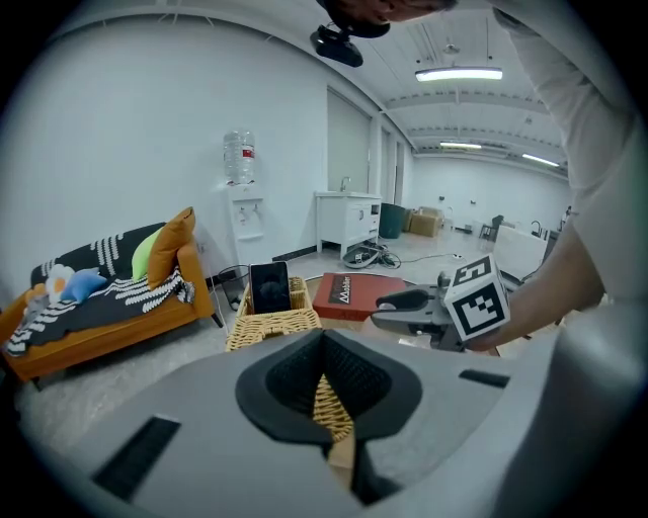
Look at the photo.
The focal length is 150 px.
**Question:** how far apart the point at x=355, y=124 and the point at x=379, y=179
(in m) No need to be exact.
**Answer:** ~1.35 meters

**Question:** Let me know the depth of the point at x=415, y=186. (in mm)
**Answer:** Somewhere near 5457 millimeters.

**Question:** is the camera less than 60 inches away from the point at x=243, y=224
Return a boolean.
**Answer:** true

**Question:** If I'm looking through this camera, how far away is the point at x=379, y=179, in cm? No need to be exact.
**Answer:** Close to 331 centimeters.

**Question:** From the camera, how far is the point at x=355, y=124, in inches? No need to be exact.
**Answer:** I'd say 96 inches.

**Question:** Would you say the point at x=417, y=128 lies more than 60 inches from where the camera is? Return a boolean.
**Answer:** true

